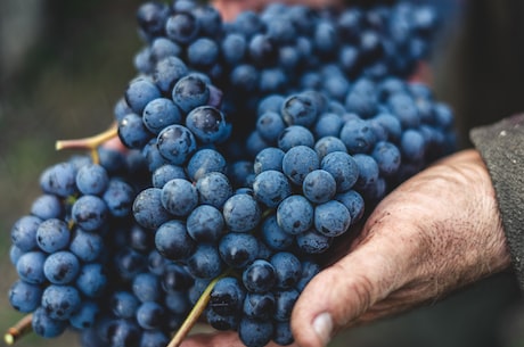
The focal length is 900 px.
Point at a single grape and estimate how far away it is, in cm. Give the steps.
Position in the image: (238, 249)
Edges: (219, 250), (258, 247)
Span in the image = √((258 − 219)² + (250 − 247)²) = 39 px
Real span ≈ 1.3 cm
Depth = focal length × real span / span in the image = 900 × 1.3 / 39 = 30.0 cm
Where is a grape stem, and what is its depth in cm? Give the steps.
Position in the image: (89, 142)
Edges: (56, 149), (117, 133)
Span in the image = √((117 − 56)² + (149 − 133)²) = 63 px
Real span ≈ 2.6 cm
Depth = focal length × real span / span in the image = 900 × 2.6 / 63 = 37.1 cm
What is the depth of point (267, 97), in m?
0.38
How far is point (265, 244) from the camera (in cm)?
32.1
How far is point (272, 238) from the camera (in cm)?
31.8
